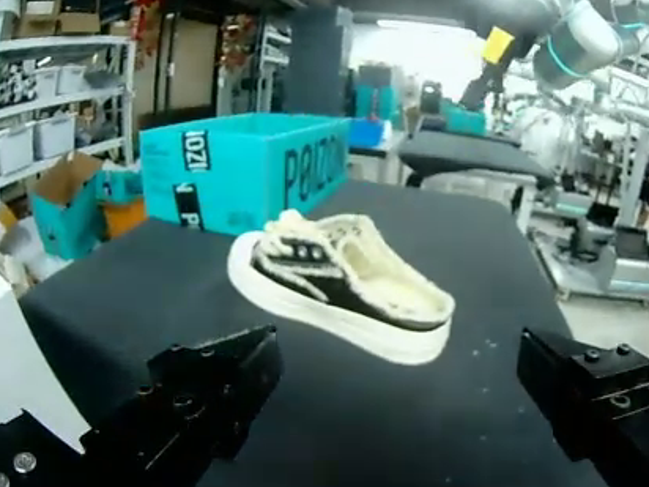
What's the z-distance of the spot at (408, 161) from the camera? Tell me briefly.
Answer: Looking through the camera, the spot at (408, 161) is about 1.37 meters away.
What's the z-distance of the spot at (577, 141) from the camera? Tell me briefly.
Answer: Looking through the camera, the spot at (577, 141) is about 2.90 meters away.
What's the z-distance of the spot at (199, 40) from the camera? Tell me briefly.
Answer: Looking through the camera, the spot at (199, 40) is about 3.10 meters away.
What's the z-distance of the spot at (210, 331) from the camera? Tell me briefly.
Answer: Looking through the camera, the spot at (210, 331) is about 0.32 meters away.
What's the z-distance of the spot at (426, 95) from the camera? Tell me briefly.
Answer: Looking through the camera, the spot at (426, 95) is about 5.01 meters away.
